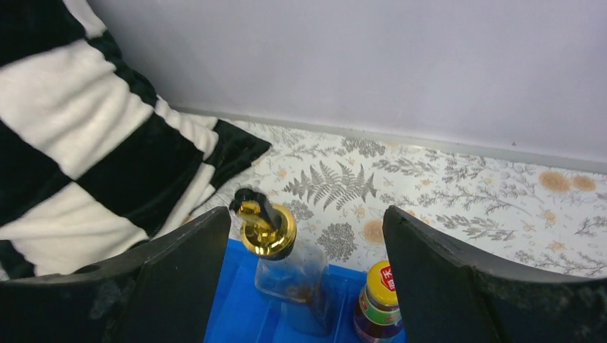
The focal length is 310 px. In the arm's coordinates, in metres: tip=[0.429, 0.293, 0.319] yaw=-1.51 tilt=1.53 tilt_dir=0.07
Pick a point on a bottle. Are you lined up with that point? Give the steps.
Bottle: at (291, 273)
Where the gripper would land if lowered vertically: (337, 330)
Gap right in the image ≈ -0.023 m
Gap up in the image ≈ 0.004 m
Image right, in the arm's axes = (cos(yaw), sin(yaw)) = (cos(-1.51), sin(-1.51)) = (0.061, -0.998)
Image up, in the arm's axes = (-sin(yaw), cos(yaw)) = (0.998, 0.061)
Move = gap right * image right + gap up * image up = -0.023 * (0.061, -0.998) + 0.004 * (0.998, 0.061) = (0.003, 0.023) m
Target = tip + move = (0.429, 0.293) + (0.003, 0.023) = (0.432, 0.316) m
Distance to move = sqrt(0.003^2 + 0.023^2) = 0.023 m
Lined up (within 0.02 m)? 0.023 >= 0.02, so no
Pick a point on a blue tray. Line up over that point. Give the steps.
Blue tray: at (243, 321)
Where the gripper would land if lowered vertically: (337, 330)
Gap right in the image ≈ -0.125 m
Gap up in the image ≈ 0.018 m
Image right, in the arm's axes = (cos(yaw), sin(yaw)) = (cos(-1.51), sin(-1.51)) = (0.061, -0.998)
Image up, in the arm's axes = (-sin(yaw), cos(yaw)) = (0.998, 0.061)
Move = gap right * image right + gap up * image up = -0.125 * (0.061, -0.998) + 0.018 * (0.998, 0.061) = (0.010, 0.126) m
Target = tip + move = (0.429, 0.293) + (0.010, 0.126) = (0.439, 0.419) m
Distance to move = sqrt(0.010^2 + 0.126^2) = 0.126 m
Lined up to begin with (within 0.02 m)? 0.126 >= 0.02, so no
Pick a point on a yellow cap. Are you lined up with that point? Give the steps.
Yellow cap: at (380, 281)
Where the gripper would land if lowered vertically: (337, 330)
Gap right in the image ≈ 0.042 m
Gap up in the image ≈ 0.001 m
Image right, in the arm's axes = (cos(yaw), sin(yaw)) = (cos(-1.51), sin(-1.51)) = (0.061, -0.998)
Image up, in the arm's axes = (-sin(yaw), cos(yaw)) = (0.998, 0.061)
Move = gap right * image right + gap up * image up = 0.042 * (0.061, -0.998) + 0.001 * (0.998, 0.061) = (0.004, -0.042) m
Target = tip + move = (0.429, 0.293) + (0.004, -0.042) = (0.433, 0.251) m
Distance to move = sqrt(0.004^2 + (-0.042)^2) = 0.042 m
Lined up (within 0.02 m)? 0.042 >= 0.02, so no
